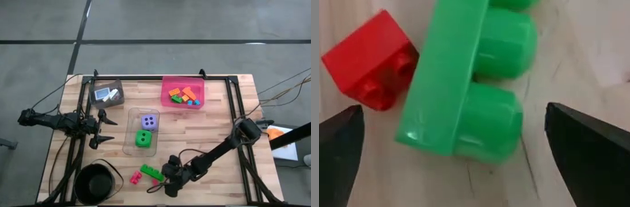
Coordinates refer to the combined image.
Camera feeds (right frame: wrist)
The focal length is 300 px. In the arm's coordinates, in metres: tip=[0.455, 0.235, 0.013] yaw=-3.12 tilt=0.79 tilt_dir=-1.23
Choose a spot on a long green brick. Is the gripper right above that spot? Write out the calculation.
Long green brick: at (476, 37)
Spot straight below the gripper: (462, 119)
Offset right in the picture ≈ 0.010 m
Offset up in the picture ≈ 0.025 m
Picture right, in the arm's axes = (cos(yaw), sin(yaw)) = (cos(-3.12), sin(-3.12)) = (-1.000, -0.022)
Picture up, in the arm's axes = (-sin(yaw), cos(yaw)) = (0.022, -1.000)
Move = offset right · picture right + offset up · picture up = 0.010 · (-1.000, -0.022) + 0.025 · (0.022, -1.000) = (-0.009, -0.025) m
Goal = tip + move = (0.455, 0.235) + (-0.009, -0.025) = (0.446, 0.210) m
Distance to move = √((-0.009)² + (-0.025)²) = 0.027 m
Lined up (within 0.02 m)? 0.027 ≥ 0.02, so no
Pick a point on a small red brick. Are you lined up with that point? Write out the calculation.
Small red brick: at (369, 59)
Spot straight below the gripper: (462, 119)
Offset right in the picture ≈ -0.031 m
Offset up in the picture ≈ 0.021 m
Picture right, in the arm's axes = (cos(yaw), sin(yaw)) = (cos(-3.12), sin(-3.12)) = (-1.000, -0.022)
Picture up, in the arm's axes = (-sin(yaw), cos(yaw)) = (0.022, -1.000)
Move = offset right · picture right + offset up · picture up = -0.031 · (-1.000, -0.022) + 0.021 · (0.022, -1.000) = (0.031, -0.020) m
Goal = tip + move = (0.455, 0.235) + (0.031, -0.020) = (0.486, 0.215) m
Distance to move = √(0.031² + (-0.020)²) = 0.037 m
Lined up (within 0.02 m)? 0.037 ≥ 0.02, so no
